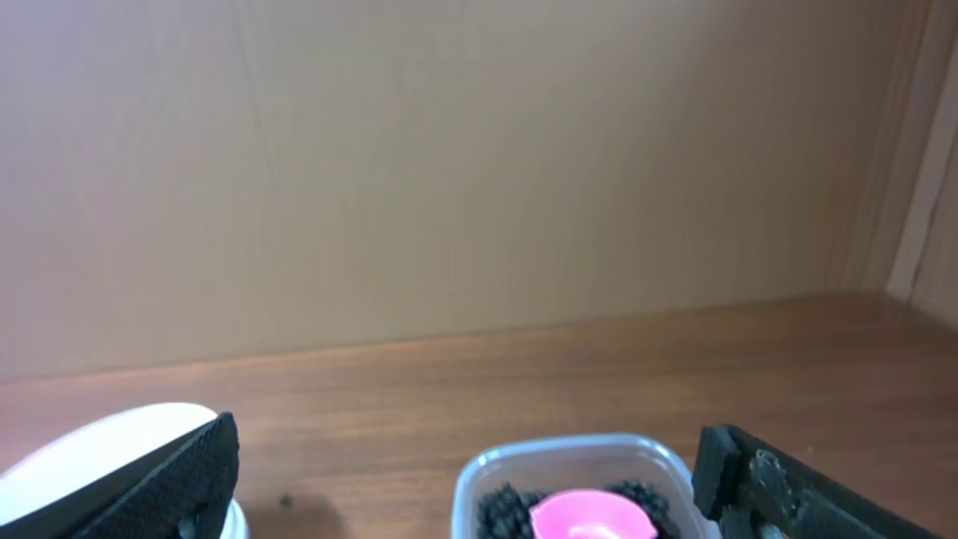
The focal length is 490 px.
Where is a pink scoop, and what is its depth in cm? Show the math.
Pixel: (584, 514)
Endpoints: (532, 514), (645, 514)
Size in pixels = 645 - 532 = 113 px
True size ≈ 7.3 cm
Depth = focal length × true size / size in pixels = 490 × 7.3 / 113 = 31.7 cm
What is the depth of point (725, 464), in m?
0.09
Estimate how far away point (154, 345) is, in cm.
66.8
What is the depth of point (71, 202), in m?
0.59
